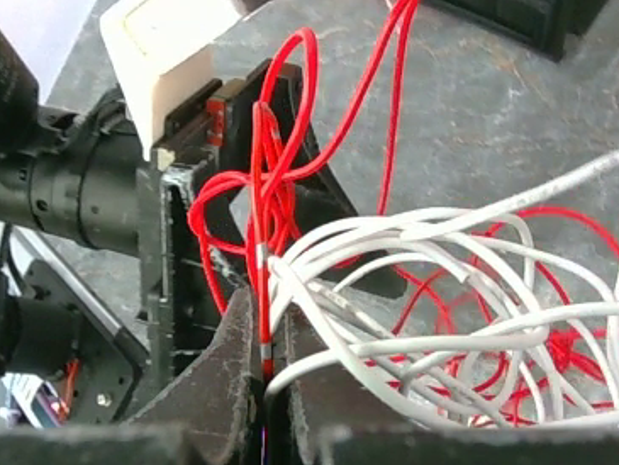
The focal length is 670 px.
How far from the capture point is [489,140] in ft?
1.288

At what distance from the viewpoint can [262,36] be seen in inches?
20.79

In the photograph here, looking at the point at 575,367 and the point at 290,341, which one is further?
the point at 575,367

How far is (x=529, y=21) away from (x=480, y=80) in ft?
0.191

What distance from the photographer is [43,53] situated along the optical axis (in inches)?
29.77

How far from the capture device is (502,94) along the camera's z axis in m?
0.395

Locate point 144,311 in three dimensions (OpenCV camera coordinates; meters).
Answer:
(-0.061, 0.029, 0.244)

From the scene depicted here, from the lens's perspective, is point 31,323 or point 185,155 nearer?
point 185,155

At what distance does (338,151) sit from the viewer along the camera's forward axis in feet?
1.492

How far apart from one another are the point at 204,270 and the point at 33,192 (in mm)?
90

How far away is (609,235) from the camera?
0.340 metres

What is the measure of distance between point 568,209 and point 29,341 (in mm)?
401

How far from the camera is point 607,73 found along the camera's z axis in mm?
362

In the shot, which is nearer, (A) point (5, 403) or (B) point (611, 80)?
(B) point (611, 80)

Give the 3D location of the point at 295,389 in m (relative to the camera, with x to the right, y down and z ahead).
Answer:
(-0.002, 0.021, 0.091)

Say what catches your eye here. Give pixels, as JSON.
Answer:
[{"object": "white cable", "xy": [502, 309]}]

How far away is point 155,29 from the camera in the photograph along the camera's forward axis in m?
0.219

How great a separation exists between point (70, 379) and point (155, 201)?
380 mm
